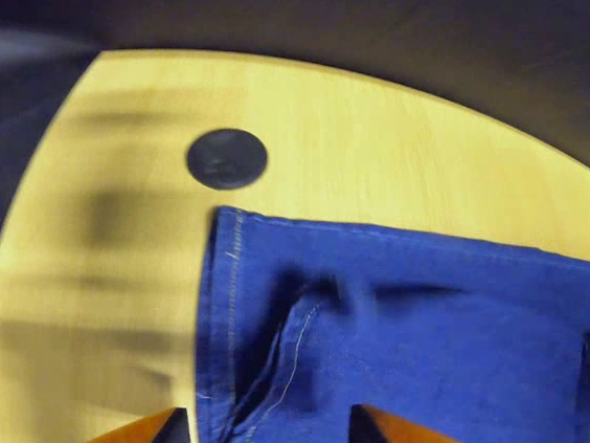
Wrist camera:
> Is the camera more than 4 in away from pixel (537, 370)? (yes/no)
yes
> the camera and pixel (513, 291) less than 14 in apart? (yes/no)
yes
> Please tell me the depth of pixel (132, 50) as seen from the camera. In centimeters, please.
approx. 24.1 cm
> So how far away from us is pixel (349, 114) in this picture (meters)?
approx. 0.258 m
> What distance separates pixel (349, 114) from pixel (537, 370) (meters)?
approx. 0.289 m
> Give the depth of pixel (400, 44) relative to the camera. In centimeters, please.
approx. 22.1 cm
